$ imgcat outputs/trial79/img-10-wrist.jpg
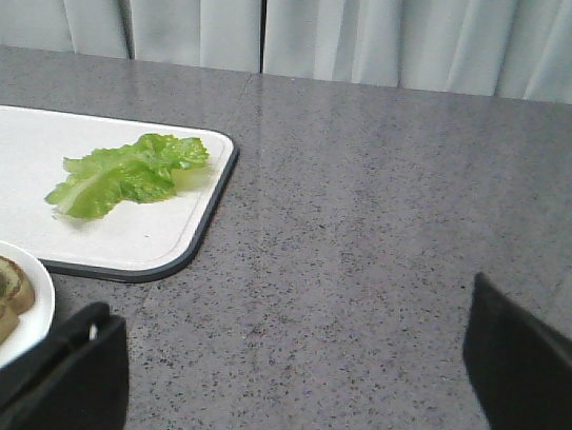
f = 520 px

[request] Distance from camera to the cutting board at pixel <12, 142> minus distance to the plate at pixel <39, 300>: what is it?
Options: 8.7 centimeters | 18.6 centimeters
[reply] 18.6 centimeters
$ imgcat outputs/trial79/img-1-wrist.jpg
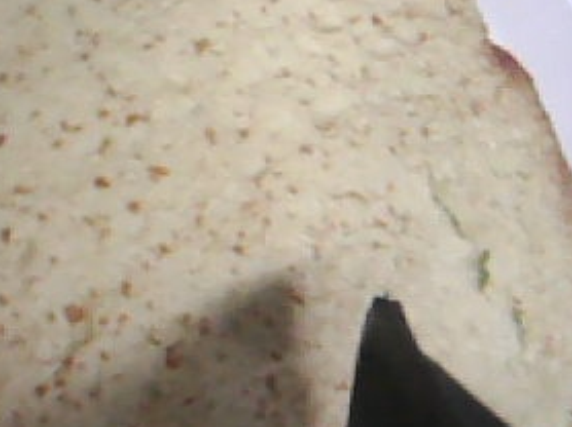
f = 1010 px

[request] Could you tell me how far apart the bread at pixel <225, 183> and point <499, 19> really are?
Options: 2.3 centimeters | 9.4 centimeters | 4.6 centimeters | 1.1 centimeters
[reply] 9.4 centimeters
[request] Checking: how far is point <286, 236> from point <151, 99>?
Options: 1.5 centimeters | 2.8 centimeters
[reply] 2.8 centimeters
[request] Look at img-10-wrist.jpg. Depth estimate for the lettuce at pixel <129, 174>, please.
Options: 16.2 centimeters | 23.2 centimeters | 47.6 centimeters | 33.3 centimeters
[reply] 47.6 centimeters
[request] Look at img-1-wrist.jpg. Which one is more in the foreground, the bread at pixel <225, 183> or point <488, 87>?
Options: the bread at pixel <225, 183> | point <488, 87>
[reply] the bread at pixel <225, 183>
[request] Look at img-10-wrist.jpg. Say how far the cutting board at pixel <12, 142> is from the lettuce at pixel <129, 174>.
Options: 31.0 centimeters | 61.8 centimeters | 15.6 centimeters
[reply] 15.6 centimeters
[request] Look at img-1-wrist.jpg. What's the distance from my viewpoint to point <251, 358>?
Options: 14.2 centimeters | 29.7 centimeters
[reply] 14.2 centimeters
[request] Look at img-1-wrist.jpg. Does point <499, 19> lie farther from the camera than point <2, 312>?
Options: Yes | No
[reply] Yes
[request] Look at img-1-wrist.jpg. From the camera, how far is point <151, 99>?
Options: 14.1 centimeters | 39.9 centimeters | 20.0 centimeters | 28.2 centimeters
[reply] 14.1 centimeters
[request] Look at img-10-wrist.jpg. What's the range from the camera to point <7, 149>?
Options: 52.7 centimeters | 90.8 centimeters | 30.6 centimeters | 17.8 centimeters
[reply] 52.7 centimeters
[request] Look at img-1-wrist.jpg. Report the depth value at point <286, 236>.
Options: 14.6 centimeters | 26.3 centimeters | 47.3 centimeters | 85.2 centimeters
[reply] 14.6 centimeters
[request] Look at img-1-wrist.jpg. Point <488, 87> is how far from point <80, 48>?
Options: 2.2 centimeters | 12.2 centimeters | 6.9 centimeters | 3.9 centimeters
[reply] 6.9 centimeters
